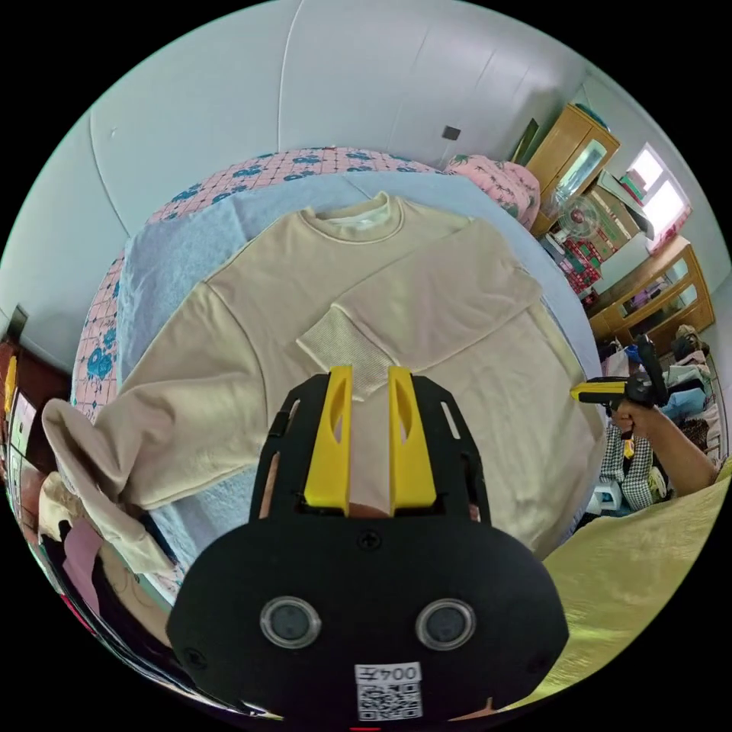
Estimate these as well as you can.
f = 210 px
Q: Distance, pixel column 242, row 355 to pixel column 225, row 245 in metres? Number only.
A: 0.271
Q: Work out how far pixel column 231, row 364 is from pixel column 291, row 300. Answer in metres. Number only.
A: 0.129
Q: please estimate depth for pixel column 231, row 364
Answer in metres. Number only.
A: 0.255
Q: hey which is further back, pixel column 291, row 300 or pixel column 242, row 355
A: pixel column 291, row 300
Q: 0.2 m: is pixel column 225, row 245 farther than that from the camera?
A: yes
